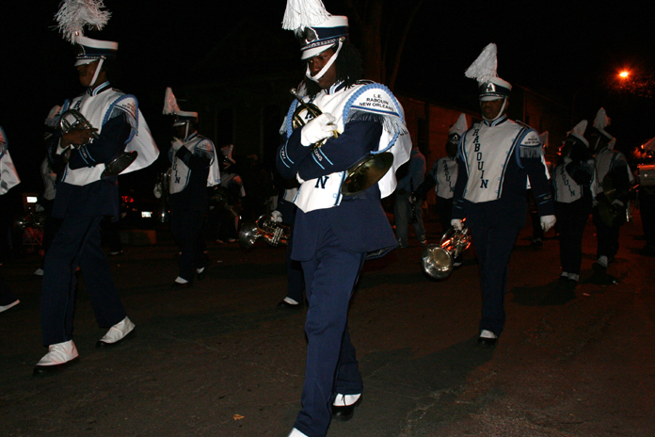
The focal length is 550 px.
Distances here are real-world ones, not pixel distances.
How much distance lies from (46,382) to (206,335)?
1369 millimetres

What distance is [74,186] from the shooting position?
13.3ft

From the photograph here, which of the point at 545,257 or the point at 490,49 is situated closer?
the point at 490,49

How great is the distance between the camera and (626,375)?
12.7 feet

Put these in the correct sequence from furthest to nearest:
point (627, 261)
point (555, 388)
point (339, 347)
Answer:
point (627, 261) → point (555, 388) → point (339, 347)

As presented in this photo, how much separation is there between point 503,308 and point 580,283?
338 centimetres

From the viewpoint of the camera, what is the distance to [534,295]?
6552 millimetres

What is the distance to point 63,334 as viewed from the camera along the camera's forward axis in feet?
12.9

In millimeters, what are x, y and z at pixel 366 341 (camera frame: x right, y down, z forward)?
(329, 1033, 4661)

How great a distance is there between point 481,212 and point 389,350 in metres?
1.40

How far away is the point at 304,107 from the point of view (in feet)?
9.46

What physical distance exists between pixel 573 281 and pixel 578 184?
1296 mm

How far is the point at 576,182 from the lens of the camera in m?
7.40

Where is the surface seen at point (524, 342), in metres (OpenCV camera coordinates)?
(1.66, 1.04, 4.65)

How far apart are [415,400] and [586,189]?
209 inches

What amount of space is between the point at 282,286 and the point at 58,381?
353 cm

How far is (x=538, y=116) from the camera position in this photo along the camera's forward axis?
139 feet

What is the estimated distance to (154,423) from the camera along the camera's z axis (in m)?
3.08

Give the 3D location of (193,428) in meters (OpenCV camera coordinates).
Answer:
(-0.73, 1.14, 3.02)

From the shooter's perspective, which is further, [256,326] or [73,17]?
[256,326]

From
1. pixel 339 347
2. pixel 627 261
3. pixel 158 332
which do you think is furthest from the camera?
pixel 627 261

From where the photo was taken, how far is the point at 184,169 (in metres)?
6.81

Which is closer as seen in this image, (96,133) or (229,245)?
(96,133)
